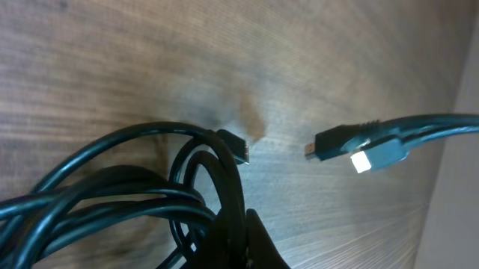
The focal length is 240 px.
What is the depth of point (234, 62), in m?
0.16
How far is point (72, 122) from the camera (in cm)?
10.6
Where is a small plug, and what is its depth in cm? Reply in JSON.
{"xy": [239, 147], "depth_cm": 14.8}
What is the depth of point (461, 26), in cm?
51.9
